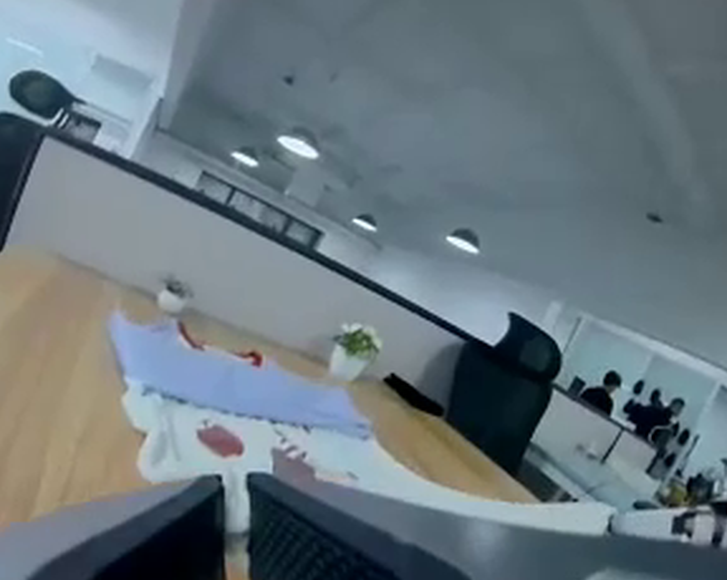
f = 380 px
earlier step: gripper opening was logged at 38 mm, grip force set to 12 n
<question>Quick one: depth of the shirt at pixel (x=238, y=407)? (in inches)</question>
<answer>19.6</answer>
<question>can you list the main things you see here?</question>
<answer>table, fabric, potted plants, office chairs, partition, ceiling lamps, people, gripper</answer>
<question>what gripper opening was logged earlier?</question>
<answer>the gripper opening was logged at 38 mm.</answer>
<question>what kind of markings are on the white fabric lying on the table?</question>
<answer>reddish printed patches</answer>
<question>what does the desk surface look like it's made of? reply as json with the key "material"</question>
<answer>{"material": "wood"}</answer>
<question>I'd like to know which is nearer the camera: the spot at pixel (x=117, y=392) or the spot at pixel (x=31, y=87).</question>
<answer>spot at pixel (x=117, y=392)</answer>
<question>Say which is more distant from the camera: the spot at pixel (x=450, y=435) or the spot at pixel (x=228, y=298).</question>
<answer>spot at pixel (x=450, y=435)</answer>
